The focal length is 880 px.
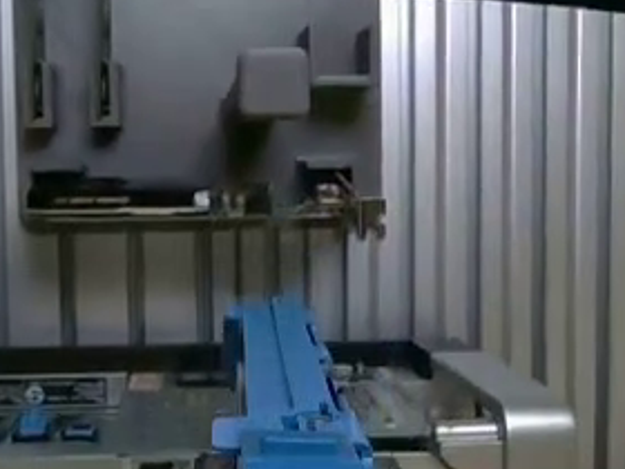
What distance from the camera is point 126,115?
1.590 feet

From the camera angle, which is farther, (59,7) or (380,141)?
(380,141)

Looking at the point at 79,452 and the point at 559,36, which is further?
the point at 559,36

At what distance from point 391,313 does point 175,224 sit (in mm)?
138

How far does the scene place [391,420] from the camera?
0.387 m

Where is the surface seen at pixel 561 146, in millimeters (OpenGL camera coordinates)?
(146, 52, -535)

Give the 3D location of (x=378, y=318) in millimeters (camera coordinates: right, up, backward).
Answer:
(38, -49, -523)

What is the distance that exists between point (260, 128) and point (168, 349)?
0.135 m

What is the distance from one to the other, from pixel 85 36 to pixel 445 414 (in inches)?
10.81

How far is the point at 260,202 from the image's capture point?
0.446 meters

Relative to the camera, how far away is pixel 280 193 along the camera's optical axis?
0.497 meters

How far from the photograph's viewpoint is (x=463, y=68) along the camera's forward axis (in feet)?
1.719

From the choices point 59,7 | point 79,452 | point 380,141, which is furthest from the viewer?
point 380,141

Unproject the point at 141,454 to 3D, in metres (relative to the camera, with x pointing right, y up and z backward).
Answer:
(-0.068, -0.087, -0.341)

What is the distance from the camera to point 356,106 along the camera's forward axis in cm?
50.7

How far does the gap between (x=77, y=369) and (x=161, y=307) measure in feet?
0.196

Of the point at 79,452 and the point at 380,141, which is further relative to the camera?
the point at 380,141

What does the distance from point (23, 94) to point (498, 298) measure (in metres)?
0.297

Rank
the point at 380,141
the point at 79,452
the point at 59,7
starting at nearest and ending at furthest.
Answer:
1. the point at 79,452
2. the point at 59,7
3. the point at 380,141

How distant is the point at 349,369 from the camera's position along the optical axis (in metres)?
0.494

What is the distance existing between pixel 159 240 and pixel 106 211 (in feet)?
0.266

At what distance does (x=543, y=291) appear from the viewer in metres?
0.537

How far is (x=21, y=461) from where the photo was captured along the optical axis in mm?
333
